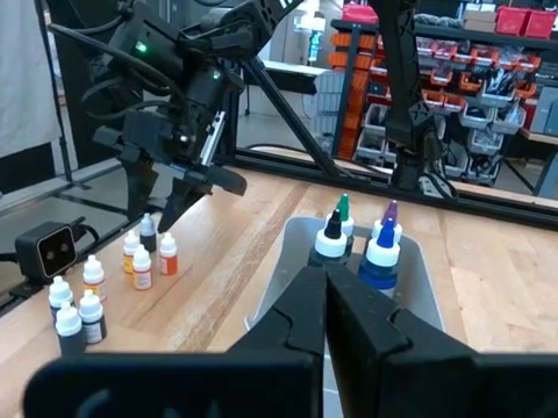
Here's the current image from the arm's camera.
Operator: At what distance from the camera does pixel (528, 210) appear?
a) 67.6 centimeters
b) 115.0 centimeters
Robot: a
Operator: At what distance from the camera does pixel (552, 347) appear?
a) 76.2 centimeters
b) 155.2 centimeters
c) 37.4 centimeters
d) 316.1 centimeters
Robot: c
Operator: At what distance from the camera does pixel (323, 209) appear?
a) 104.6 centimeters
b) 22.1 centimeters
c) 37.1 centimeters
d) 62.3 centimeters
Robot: d
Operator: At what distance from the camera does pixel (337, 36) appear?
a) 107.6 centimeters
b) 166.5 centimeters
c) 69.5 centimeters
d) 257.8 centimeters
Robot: d
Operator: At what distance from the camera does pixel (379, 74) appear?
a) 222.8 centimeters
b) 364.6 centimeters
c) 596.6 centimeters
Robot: a
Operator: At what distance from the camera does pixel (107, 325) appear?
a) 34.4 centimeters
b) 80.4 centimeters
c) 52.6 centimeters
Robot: a
